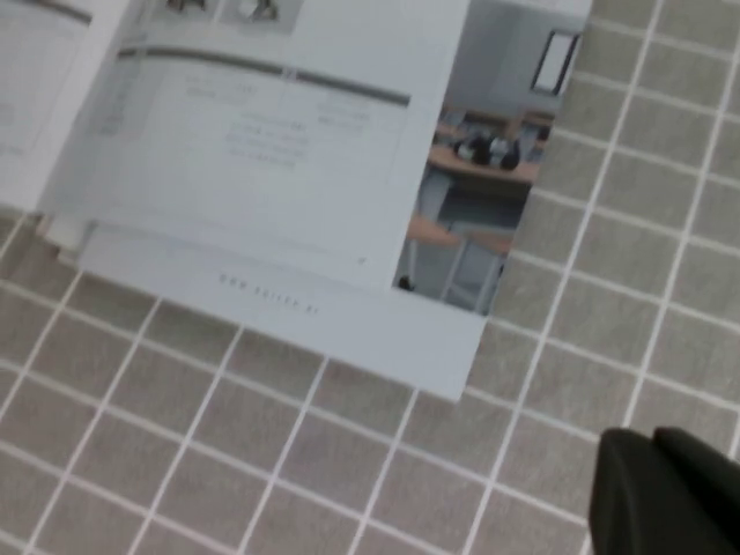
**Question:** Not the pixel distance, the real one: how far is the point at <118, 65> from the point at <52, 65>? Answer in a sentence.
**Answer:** A straight line from the point at <118, 65> to the point at <52, 65> would be 0.039 metres long.

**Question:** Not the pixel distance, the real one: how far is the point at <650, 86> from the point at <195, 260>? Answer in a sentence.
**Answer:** A straight line from the point at <650, 86> to the point at <195, 260> would be 0.267 metres long.

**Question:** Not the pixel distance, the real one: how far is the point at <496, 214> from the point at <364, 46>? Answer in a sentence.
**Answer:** A straight line from the point at <496, 214> to the point at <364, 46> would be 0.122 metres long.

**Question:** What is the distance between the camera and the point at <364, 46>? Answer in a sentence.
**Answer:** In camera coordinates, the point at <364, 46> has a depth of 0.394 metres.

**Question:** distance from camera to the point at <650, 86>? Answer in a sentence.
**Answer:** The depth of the point at <650, 86> is 0.394 metres.

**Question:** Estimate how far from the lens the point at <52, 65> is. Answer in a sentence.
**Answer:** The estimated depth of the point at <52, 65> from the camera is 0.418 metres.

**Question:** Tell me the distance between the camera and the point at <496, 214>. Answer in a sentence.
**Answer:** The point at <496, 214> lies at roughly 0.366 metres from the camera.

